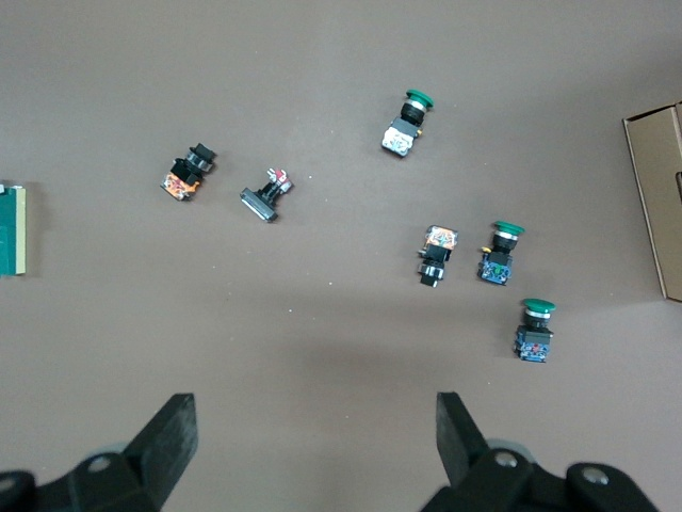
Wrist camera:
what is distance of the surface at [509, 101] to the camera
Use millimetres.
About 527 mm.
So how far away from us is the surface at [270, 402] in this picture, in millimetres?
Roughly 581 mm.
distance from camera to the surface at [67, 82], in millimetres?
Somewhere near 555 mm.
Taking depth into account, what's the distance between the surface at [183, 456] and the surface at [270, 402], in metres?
Close to 0.466 m.
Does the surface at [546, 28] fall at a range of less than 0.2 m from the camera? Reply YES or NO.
NO
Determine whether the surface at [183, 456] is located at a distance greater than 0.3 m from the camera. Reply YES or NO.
NO
